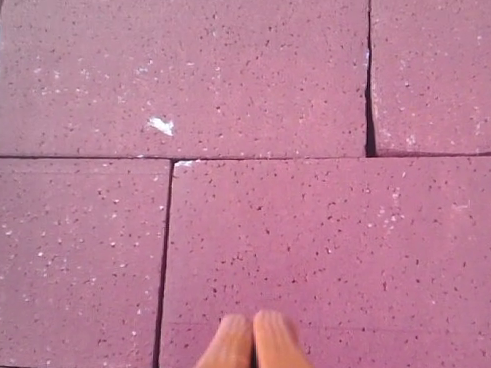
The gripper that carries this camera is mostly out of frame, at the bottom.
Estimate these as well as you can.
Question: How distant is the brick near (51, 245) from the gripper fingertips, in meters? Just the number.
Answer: 0.204

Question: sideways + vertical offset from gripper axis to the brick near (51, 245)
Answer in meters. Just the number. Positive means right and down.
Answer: (-0.116, 0.042)

